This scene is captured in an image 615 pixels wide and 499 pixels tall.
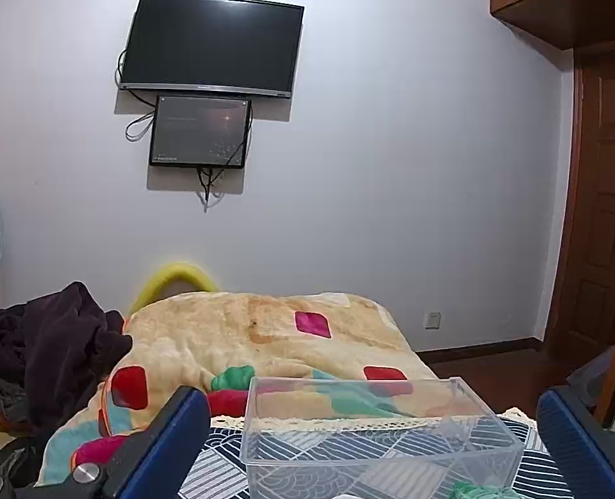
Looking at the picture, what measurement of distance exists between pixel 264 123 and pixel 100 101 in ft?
2.388

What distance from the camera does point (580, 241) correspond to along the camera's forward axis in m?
1.910

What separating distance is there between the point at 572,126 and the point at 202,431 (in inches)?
103.24

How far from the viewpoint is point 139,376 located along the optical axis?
27.18 inches

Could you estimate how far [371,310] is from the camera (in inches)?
41.44

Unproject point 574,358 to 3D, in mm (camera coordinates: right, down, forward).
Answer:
(1567, 640, 1881)

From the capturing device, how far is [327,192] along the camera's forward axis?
173.4 cm

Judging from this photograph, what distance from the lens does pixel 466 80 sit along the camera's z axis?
1811 mm

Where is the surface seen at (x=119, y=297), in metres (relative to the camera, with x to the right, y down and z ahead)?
(-0.824, 0.191, 1.564)

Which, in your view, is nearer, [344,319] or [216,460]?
[216,460]

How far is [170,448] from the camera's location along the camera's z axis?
0.285ft

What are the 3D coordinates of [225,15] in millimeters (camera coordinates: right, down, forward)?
(-380, -972, 1416)

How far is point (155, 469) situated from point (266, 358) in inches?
28.56

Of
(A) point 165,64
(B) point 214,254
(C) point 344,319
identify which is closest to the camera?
(C) point 344,319

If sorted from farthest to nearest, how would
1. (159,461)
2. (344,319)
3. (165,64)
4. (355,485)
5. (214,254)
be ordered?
(214,254) > (165,64) > (344,319) > (355,485) > (159,461)

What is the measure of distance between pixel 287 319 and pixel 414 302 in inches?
47.19

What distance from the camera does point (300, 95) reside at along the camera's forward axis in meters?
1.625

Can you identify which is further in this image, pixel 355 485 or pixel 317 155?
pixel 317 155

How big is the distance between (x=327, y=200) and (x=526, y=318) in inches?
60.47

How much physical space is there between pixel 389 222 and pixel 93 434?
61.21 inches

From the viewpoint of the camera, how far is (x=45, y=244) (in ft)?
4.696

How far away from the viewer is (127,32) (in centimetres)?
137.9
